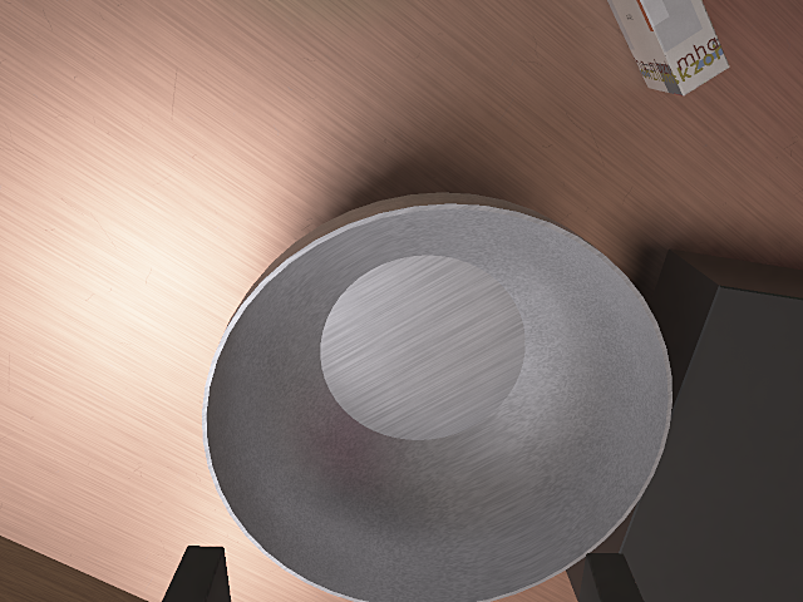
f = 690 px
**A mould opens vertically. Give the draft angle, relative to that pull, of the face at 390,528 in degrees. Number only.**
30

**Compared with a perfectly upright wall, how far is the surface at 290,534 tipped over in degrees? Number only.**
7

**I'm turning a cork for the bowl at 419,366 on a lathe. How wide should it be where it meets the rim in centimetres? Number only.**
20.4

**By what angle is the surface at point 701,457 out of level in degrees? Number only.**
0

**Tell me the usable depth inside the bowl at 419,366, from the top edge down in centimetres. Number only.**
7.9

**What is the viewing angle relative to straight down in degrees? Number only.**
23

